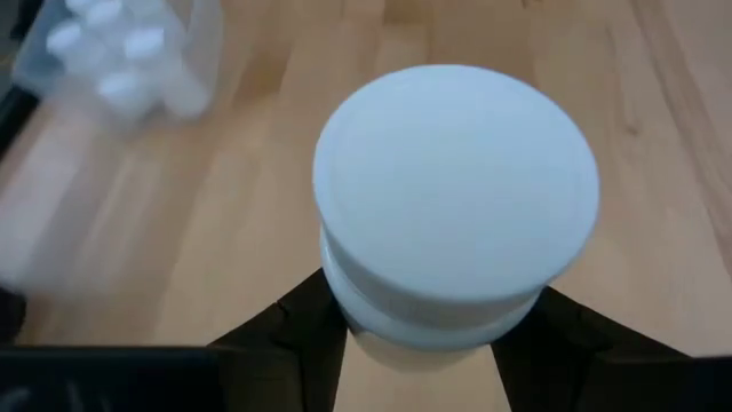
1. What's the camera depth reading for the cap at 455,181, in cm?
5.2cm.
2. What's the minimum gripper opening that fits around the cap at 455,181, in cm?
3.9cm.
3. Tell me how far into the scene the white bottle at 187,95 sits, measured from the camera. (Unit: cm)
34.0cm.
